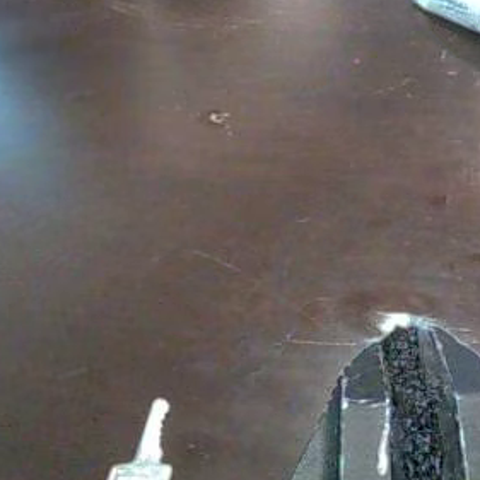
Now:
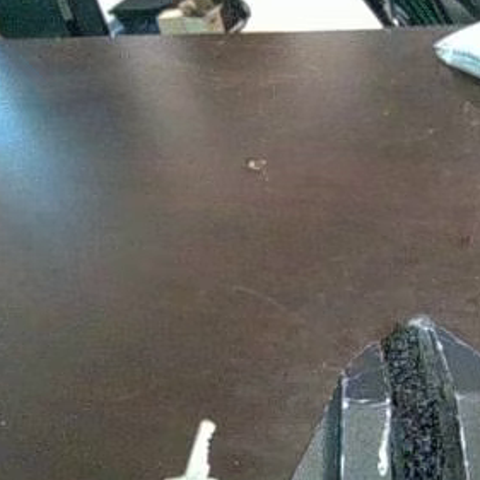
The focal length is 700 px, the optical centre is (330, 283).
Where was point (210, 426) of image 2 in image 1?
[164, 405]
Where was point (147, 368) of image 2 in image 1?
[96, 341]
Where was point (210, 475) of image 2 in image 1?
[163, 461]
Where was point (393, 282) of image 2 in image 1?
[363, 246]
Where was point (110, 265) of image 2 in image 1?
[58, 228]
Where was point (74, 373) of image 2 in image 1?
[16, 347]
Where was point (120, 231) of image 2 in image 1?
[70, 190]
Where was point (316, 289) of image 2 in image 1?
[281, 254]
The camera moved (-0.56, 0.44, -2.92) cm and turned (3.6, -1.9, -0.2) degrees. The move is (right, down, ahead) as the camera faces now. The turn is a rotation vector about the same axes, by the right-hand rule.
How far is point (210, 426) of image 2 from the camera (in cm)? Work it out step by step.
Same point in image 1: (164, 405)
Lens distortion: small
Without the rotation = (164, 405) rotated by (-3.6, 1.9, 0.2) degrees = (186, 449)
Shift in x = 186 - 210 = -24 px
Pixels from centre = 186 - 330 = -144 px
Depth = (focal length * move right - pixels from centre * move ahead) / shift = (700 * (-0.56) - (-144) * (-2.92)) / (-24) = (-392 - 420.48) / (-24) = -812.48 / (-24) = 33.9 cm
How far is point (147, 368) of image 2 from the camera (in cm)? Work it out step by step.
Same point in image 1: (96, 341)
Lens distortion: small
Without the rotation = (96, 341) rotated by (-3.6, 1.9, 0.2) degrees = (120, 384)
Shift in x = 120 - 147 = -27 px
Pixels from centre = 120 - 330 = -210 px
Depth = (focal length * move right - pixels from centre * move ahead) / shift = (700 * (-0.56) - (-210) * (-2.92)) / (-27) = (-392 - 613.2) / (-27) = -1005.2 / (-27) = 37.2 cm
